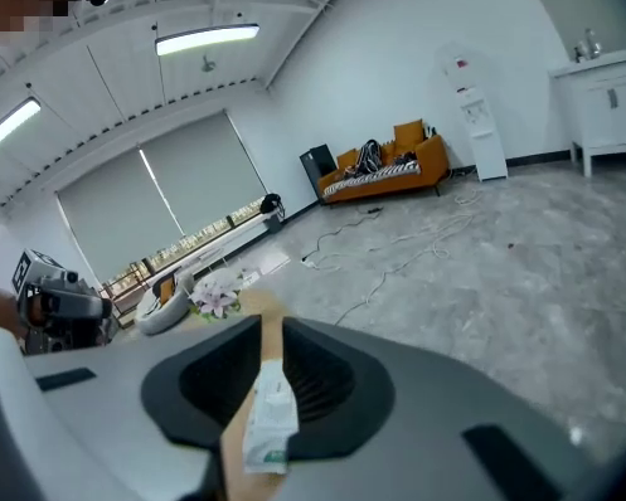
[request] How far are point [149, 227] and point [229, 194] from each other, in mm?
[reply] I'd say 1576 millimeters.
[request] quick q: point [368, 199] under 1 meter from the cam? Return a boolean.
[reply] false
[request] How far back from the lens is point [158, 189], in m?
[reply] It's about 2.419 meters away.
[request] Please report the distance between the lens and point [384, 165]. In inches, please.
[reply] Point [384, 165] sits about 93.5 inches away.
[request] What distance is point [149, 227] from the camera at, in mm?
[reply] It's roughly 2422 millimeters from the lens.
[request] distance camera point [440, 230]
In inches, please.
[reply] 53.4 inches or so.
